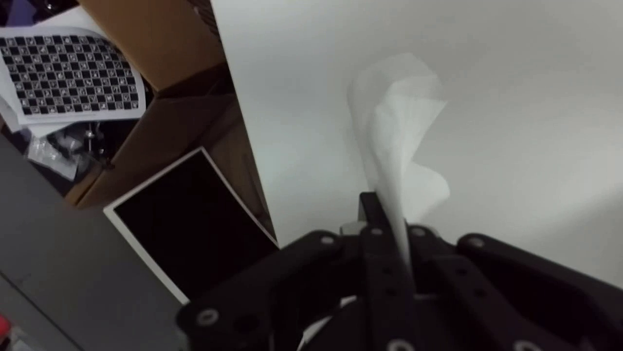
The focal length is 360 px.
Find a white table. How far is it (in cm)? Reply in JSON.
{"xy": [526, 122], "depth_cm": 32.6}
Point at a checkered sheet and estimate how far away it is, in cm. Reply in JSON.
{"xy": [71, 72], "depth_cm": 74.1}
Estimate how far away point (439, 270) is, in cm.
9.8
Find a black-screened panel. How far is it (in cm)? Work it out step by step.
Location: (194, 224)
Edge pixels: (145, 263), (236, 193)
Size in pixels = sqrt((236 - 145)**2 + (263 - 193)**2) = 115 px
True size ~ 41.6 cm
Depth = focal length * true size / size in pixels = 360 * 41.6 / 115 = 130.2 cm
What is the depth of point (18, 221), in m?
1.114
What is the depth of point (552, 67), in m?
0.300
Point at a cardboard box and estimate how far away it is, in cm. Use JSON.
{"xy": [160, 44], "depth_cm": 78.6}
